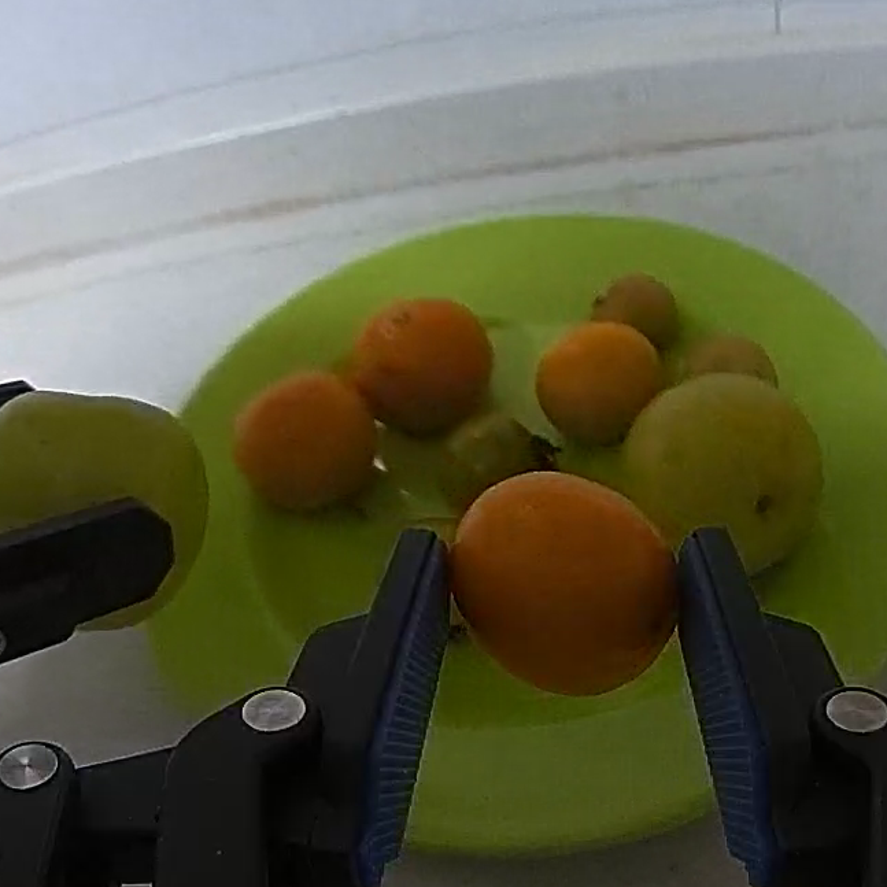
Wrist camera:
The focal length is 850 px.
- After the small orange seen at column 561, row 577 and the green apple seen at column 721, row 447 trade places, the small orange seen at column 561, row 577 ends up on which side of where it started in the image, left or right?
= right
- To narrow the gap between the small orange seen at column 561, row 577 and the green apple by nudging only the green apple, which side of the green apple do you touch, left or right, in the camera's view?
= right
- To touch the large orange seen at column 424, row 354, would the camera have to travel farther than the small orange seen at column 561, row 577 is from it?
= yes
